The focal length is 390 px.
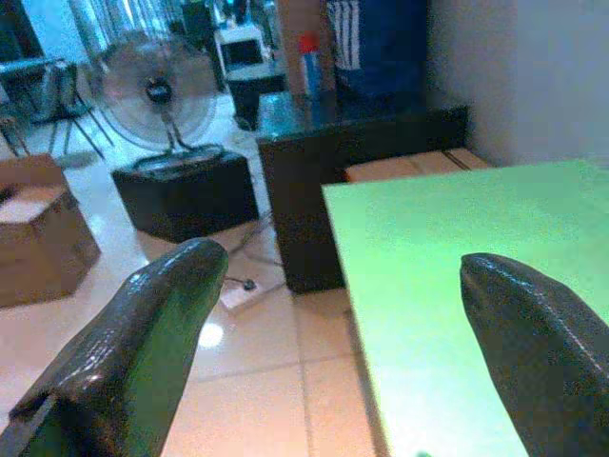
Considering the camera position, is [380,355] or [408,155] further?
[408,155]

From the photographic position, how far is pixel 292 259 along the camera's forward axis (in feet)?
3.674

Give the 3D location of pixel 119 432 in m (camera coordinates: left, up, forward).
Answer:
(0.030, -0.032, 0.061)

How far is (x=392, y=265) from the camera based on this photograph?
45.9 centimetres

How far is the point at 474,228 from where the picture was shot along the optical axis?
50.8 centimetres

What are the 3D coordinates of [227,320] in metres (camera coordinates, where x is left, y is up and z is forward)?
(0.239, -0.272, 1.158)

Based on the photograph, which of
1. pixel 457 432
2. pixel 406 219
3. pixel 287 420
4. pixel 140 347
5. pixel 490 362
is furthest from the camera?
pixel 287 420

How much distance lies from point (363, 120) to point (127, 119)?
92.5cm

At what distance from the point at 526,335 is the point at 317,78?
3.953 feet

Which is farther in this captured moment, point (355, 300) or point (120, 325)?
point (355, 300)

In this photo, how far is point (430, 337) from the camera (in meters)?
0.363

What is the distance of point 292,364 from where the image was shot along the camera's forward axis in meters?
0.997

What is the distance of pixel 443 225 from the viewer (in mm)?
522

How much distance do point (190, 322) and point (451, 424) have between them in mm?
278

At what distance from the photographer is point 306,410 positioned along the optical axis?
88.6 cm

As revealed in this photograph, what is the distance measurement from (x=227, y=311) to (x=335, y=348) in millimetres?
362

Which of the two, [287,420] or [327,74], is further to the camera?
[327,74]

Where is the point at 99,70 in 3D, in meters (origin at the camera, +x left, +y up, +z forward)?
(0.717, 0.543, 1.326)

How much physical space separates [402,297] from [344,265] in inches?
3.24

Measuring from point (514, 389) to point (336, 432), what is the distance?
861 mm

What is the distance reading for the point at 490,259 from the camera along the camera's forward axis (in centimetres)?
9.1

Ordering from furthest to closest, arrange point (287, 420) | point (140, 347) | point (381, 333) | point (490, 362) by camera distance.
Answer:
point (287, 420) > point (381, 333) > point (490, 362) > point (140, 347)

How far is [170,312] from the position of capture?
0.241 ft
